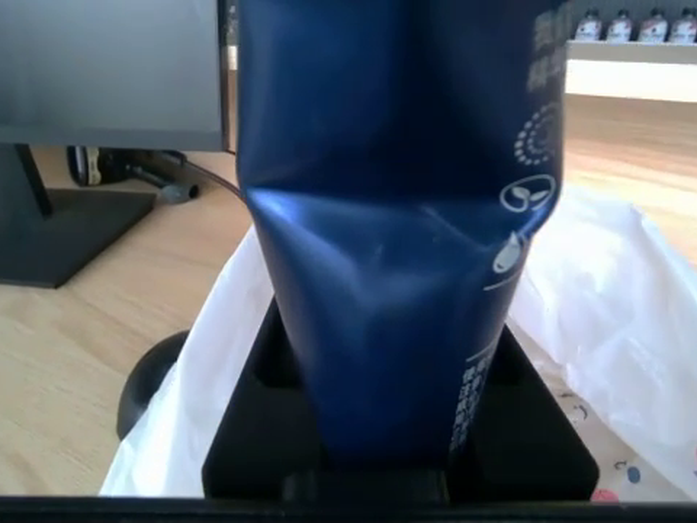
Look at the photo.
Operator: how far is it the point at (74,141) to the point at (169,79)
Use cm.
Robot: Around 10.7 centimeters.
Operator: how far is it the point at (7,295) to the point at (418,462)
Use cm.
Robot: Around 43.0 centimeters.
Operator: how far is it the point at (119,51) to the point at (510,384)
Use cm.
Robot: Around 41.4 centimeters.
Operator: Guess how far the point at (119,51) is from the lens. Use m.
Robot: It's 0.382 meters away.
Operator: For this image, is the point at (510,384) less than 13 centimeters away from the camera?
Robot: yes
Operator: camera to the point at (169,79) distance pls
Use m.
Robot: About 0.381 meters.
